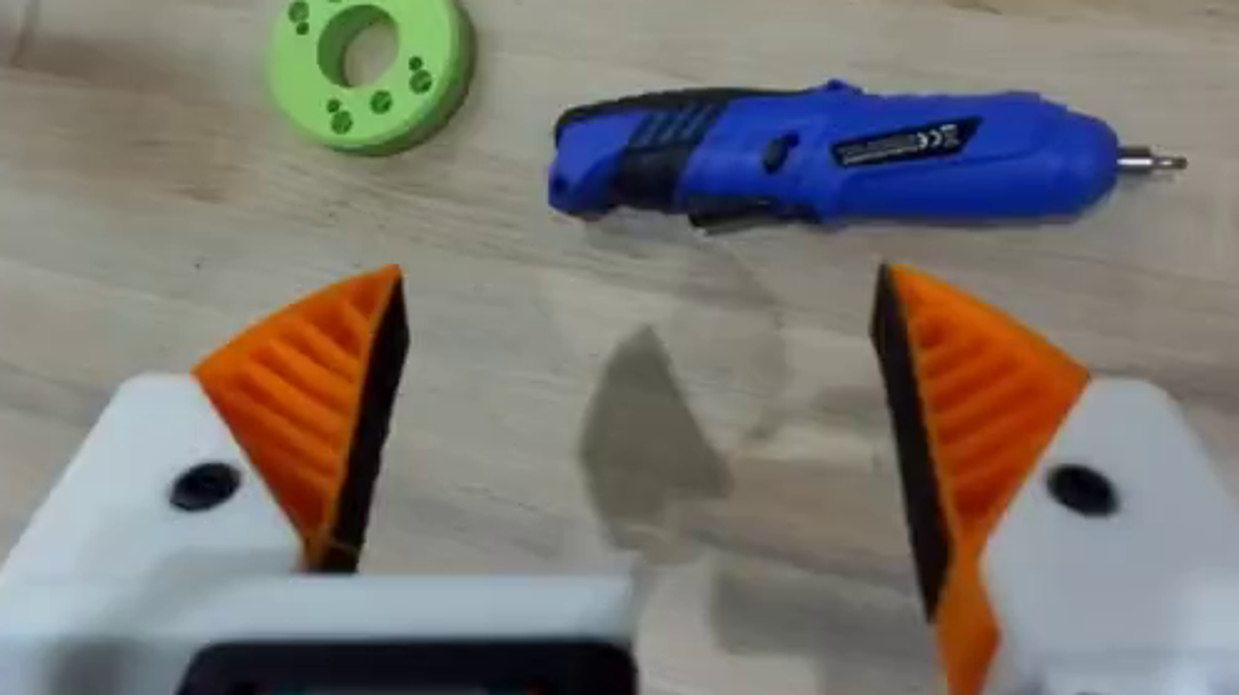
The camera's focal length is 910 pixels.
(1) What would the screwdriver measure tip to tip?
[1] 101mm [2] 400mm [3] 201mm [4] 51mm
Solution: [3] 201mm
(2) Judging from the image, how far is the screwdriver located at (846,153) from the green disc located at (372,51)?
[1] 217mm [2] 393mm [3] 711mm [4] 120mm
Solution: [1] 217mm
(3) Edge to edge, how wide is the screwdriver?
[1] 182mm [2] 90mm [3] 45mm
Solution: [3] 45mm
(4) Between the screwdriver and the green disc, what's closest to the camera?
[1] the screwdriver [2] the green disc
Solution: [1] the screwdriver
